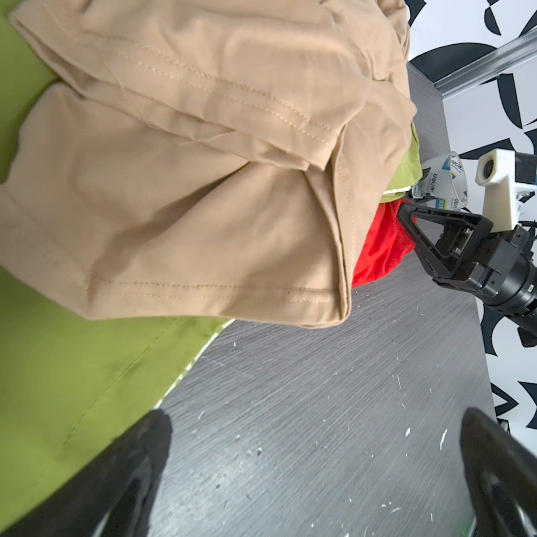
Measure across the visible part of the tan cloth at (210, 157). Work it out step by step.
Real size ≈ 20.4 cm
Edges: (18, 151), (398, 164)
Size in the image = √((398 − 18)² + (164 − 151)²) = 380 px
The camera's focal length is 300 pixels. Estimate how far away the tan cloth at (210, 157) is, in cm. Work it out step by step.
Depth = focal length × real size / size in the image = 300 × 20.4 / 380 = 16.1 cm
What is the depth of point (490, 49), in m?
0.596
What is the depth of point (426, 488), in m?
0.376
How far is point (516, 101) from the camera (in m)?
0.616
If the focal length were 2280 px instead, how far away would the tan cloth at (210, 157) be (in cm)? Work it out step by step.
Depth = focal length × real size / size in the image = 2280 × 20.4 / 380 = 122.4 cm
